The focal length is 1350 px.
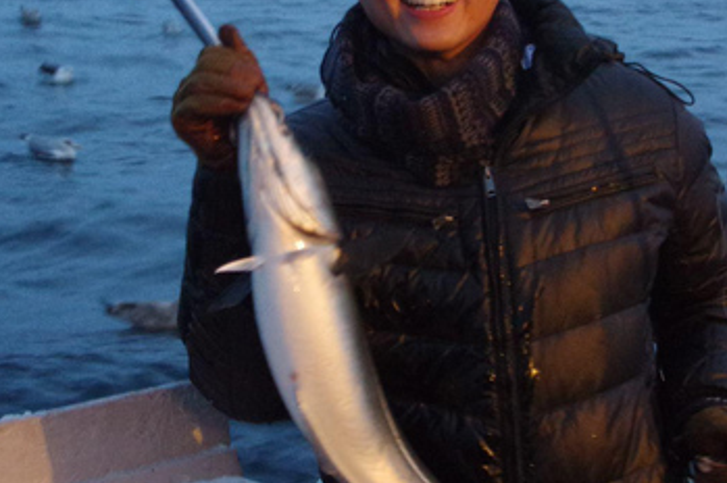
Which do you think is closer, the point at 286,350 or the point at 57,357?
the point at 286,350

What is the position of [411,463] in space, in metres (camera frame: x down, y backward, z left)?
(0.43, -2.67, -0.09)

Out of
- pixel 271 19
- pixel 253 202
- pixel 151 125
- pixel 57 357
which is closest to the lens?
pixel 253 202

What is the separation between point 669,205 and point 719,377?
40 centimetres

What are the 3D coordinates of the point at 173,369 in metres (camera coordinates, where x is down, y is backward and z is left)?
(0.86, -9.30, 1.28)

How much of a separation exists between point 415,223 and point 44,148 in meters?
12.3

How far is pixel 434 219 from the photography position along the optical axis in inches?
107

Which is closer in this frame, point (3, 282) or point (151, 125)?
point (3, 282)

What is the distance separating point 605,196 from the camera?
2.74m

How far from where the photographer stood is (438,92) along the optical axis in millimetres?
2657

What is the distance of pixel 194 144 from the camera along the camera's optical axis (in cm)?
259

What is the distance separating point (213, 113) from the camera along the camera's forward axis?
2514 millimetres

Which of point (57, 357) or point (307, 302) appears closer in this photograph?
point (307, 302)

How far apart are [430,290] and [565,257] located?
0.28 m

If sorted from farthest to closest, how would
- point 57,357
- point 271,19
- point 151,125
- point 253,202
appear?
point 271,19, point 151,125, point 57,357, point 253,202

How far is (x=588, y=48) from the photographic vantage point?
2.78 metres

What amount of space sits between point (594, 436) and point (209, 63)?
1.05 m

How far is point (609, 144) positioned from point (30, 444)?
1.59 metres

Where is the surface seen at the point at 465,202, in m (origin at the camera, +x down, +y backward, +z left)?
(-0.08, -2.71, -0.20)

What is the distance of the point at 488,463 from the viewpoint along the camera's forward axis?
8.93 feet

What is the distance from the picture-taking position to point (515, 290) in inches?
105

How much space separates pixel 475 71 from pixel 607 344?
61cm

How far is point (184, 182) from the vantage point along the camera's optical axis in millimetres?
13843
